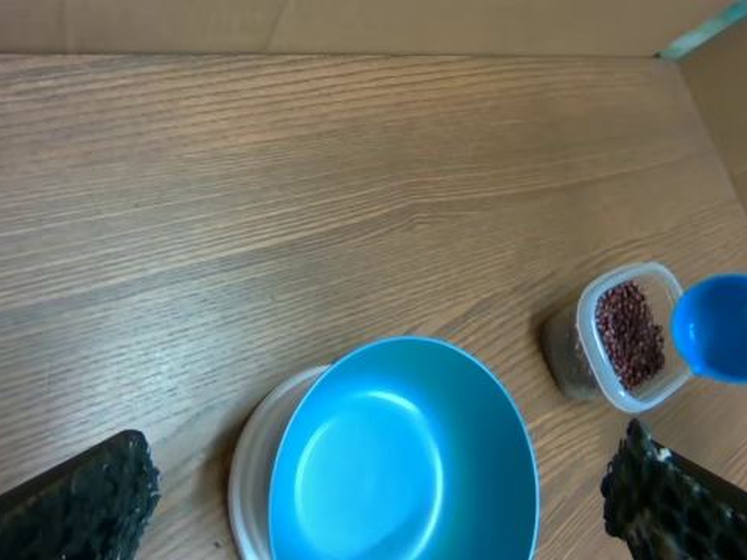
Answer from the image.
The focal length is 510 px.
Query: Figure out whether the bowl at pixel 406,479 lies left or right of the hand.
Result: Right
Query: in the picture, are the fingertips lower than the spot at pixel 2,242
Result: Yes
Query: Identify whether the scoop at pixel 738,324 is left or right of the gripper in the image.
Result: Right
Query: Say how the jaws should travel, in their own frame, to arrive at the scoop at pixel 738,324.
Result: 29 centimetres right, 14 centimetres down and 29 centimetres forward
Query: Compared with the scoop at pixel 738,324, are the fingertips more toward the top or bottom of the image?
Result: Bottom
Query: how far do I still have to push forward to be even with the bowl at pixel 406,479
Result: Approximately 17 centimetres
